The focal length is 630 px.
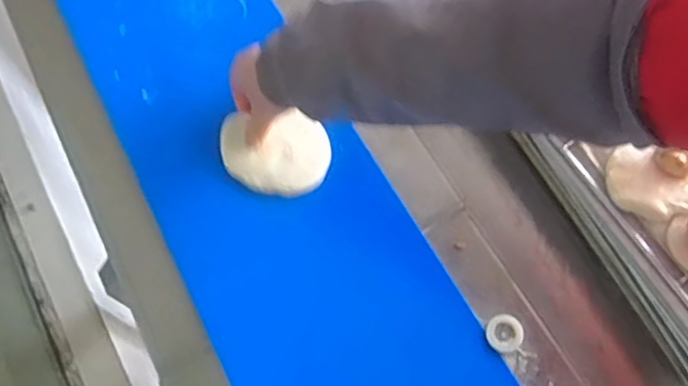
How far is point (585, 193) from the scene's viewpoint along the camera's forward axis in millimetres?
550

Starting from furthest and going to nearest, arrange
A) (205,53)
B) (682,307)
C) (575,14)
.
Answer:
(205,53)
(682,307)
(575,14)

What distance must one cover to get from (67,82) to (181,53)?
0.14 meters

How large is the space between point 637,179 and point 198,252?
38.6cm

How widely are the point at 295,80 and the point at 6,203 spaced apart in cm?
80.6

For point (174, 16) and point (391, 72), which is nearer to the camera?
point (391, 72)

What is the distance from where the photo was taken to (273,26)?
26.31 inches

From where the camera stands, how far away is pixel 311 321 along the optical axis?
54.4 centimetres

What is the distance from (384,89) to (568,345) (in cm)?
31.1

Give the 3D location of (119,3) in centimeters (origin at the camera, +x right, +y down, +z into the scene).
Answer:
(-23.7, -20.1, 67.7)

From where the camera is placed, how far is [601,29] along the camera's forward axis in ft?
1.09

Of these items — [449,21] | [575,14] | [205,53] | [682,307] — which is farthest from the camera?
[205,53]

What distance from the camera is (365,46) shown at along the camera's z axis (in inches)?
16.29

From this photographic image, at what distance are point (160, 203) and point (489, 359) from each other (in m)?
0.32

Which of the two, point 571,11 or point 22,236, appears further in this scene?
point 22,236

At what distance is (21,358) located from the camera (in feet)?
3.37

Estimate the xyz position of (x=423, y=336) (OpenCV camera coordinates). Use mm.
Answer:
(68, 122, 539)

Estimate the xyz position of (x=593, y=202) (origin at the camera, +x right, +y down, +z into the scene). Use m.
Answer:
(0.222, 0.009, 0.547)

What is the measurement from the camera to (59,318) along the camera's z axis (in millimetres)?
982

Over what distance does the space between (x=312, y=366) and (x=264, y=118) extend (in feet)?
0.73

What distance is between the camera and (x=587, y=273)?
0.63 meters

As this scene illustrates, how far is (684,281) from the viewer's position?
0.50m

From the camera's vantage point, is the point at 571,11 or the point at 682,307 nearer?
the point at 571,11
